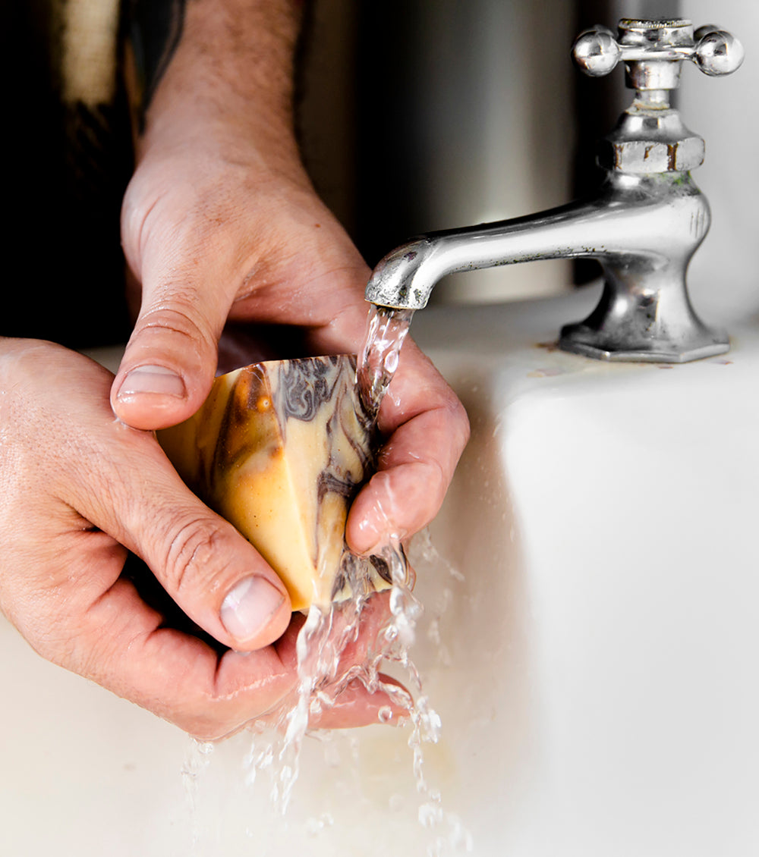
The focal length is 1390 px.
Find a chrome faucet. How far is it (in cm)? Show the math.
Pixel: (615, 217)
Edge pixels: (559, 345), (732, 37)
Apparent span = √((732 − 559)² + (345 − 37)²) = 353 px
Real span ≈ 10.8 cm
Depth = focal length × real span ÷ apparent span = 1390 × 10.8 ÷ 353 = 42.5 cm
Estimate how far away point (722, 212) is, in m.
0.493
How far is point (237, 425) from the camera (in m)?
0.359
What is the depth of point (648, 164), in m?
0.423
